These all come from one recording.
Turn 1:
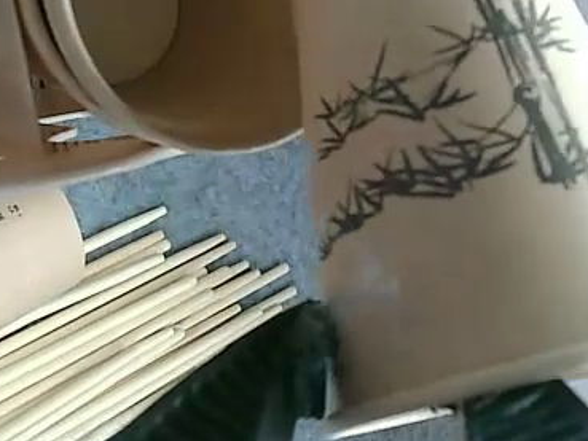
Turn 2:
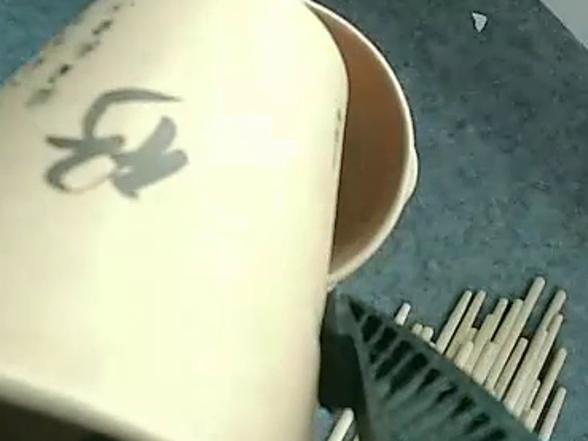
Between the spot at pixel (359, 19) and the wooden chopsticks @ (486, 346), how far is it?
207mm.
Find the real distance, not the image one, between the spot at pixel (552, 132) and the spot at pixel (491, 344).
146mm.
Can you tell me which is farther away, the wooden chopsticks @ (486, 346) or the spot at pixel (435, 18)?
The spot at pixel (435, 18).
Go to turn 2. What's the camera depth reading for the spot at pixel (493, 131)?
426mm.
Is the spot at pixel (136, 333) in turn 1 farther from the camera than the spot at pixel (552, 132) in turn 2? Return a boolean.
False
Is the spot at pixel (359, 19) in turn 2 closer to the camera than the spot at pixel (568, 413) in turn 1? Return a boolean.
False
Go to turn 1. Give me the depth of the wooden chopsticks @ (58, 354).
341mm.
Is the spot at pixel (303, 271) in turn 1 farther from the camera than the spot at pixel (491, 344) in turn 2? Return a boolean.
True
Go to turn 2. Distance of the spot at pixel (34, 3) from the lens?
386mm.
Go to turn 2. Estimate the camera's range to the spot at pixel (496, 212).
408mm.
